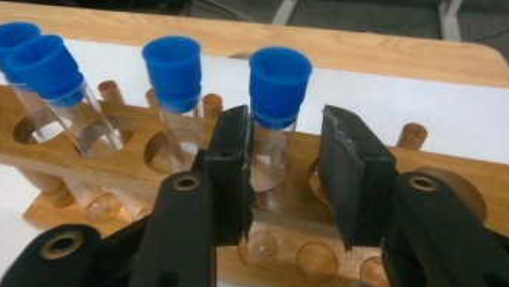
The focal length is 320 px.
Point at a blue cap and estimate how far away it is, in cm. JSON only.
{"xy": [171, 54], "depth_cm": 9.1}
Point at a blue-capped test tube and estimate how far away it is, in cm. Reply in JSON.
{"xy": [281, 69], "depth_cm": 7.5}
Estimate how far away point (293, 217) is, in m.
0.089
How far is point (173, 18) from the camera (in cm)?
39.9
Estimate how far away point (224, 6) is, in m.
1.697
